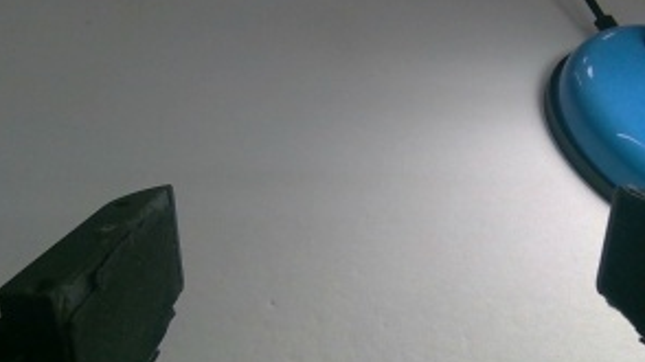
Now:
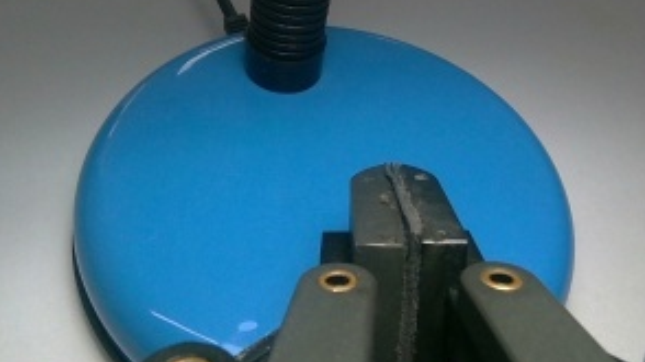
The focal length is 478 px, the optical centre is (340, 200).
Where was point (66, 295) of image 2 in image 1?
[548, 148]
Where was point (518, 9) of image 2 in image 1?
out of view
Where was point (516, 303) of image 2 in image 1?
on the gripper
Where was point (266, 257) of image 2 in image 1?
out of view
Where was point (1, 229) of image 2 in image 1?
[499, 107]
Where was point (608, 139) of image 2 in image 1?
out of view
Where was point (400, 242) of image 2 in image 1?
out of view
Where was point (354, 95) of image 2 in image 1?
out of view
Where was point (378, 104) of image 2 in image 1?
out of view
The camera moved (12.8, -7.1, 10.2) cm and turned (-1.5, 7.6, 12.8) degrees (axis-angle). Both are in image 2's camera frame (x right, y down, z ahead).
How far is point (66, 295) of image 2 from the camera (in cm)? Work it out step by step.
Match in image 1: (548, 148)
Lens distortion: small
With the camera's turn undone = (548, 148) rotated by (1.5, -7.6, -12.8) degrees = (460, 102)
Parallax in x = 460 − 66 = 394 px
Pixels from centre = 460 − 340 = 120 px
Depth = (focal length × move right − pixels from centre × move ahead) / parallax = (478 × 12.8 − 120 × 10.2) / 394 = (6118.4 − 1224) / 394 = 4894.4 / 394 = 12.4 cm
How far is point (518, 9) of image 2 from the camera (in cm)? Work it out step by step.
Match in image 1: out of view, so can't triangulate
Depth ≈ 24.4 cm
